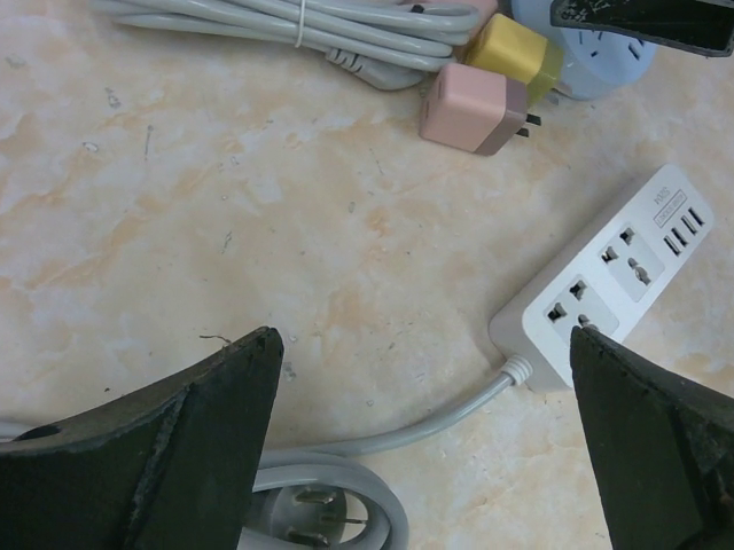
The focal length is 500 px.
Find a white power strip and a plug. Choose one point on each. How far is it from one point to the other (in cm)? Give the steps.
White power strip: at (603, 280), depth: about 25.4 cm
Plug: at (475, 115), depth: about 24.7 cm
Difference across the image: about 10.6 cm
Depth difference = 25.4 - 24.7 = 0.7 cm
Total distance = sqrt(difference across the image^2 + depth difference^2) = sqrt(10.6^2 + 0.7^2) = 10.6 cm
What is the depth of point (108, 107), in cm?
21.8
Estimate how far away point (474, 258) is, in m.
0.266
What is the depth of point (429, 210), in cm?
26.3
